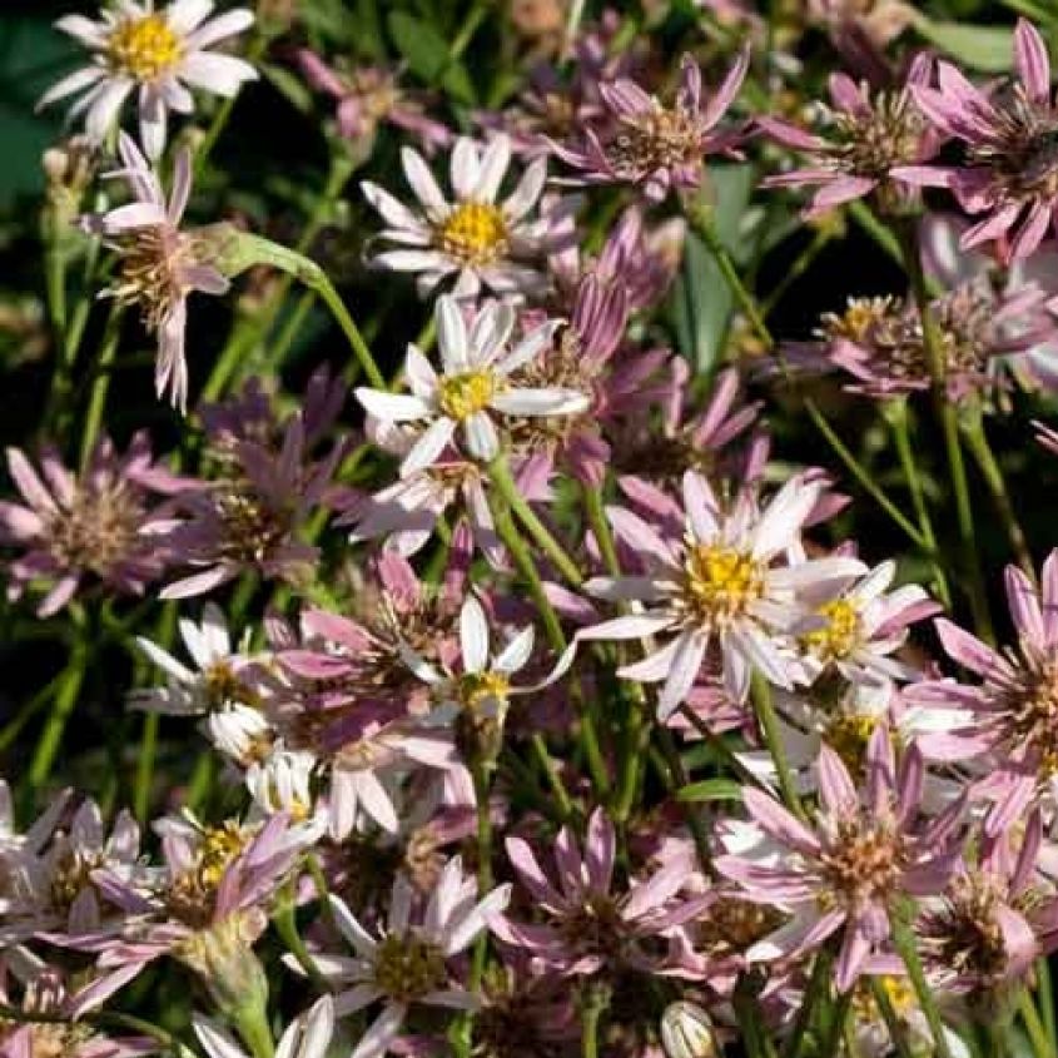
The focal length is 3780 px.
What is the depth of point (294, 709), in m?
0.395
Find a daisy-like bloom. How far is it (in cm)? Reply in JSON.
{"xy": [1054, 704], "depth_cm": 36.9}
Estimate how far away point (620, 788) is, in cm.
39.8
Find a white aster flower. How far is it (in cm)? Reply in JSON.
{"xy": [723, 590], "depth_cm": 37.0}
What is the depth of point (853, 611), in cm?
38.1
